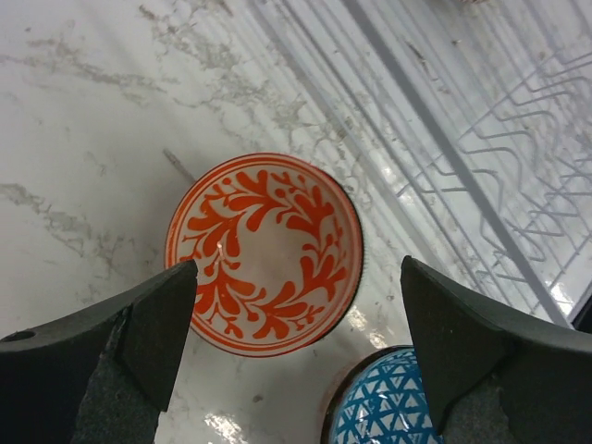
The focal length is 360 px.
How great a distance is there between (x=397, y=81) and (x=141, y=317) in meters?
0.31

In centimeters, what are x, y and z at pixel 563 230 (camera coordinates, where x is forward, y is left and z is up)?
(39.2, -28.6, -0.8)

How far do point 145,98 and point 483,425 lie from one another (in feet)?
0.88

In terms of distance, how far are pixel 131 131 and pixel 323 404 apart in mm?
244

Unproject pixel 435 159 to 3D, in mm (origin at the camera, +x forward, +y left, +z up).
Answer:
(339, -125, 60)

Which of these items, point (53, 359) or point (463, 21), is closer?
point (53, 359)

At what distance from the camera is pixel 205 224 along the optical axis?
0.769 feet

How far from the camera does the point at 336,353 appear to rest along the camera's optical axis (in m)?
0.28

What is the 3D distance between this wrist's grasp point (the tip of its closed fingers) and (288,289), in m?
0.09

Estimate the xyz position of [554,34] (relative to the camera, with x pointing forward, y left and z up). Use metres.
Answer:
(0.423, -0.298, 0.222)

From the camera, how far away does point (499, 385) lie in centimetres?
7.5

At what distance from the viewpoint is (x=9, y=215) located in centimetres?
22.0

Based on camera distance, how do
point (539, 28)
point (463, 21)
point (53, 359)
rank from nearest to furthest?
point (53, 359) < point (463, 21) < point (539, 28)

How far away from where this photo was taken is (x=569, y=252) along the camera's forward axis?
0.39 meters

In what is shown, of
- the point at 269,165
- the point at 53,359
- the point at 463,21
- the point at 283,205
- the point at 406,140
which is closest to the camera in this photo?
the point at 53,359

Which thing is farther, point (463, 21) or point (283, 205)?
point (463, 21)

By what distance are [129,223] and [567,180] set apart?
446 millimetres

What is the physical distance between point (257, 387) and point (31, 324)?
15.0 cm

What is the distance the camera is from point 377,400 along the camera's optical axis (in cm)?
21.0

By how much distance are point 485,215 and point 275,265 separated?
0.23m

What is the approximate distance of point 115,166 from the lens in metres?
0.24

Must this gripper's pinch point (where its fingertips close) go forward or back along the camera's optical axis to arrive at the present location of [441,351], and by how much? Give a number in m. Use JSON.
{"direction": "back", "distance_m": 0.044}

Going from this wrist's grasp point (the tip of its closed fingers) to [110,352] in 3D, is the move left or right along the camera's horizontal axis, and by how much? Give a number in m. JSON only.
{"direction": "left", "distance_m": 0.042}

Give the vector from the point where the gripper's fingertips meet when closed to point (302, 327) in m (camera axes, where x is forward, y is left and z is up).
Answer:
(0.056, -0.002, -0.041)

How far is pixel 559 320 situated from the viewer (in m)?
0.37

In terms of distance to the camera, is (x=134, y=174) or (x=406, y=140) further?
(x=406, y=140)

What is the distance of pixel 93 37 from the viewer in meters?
0.25
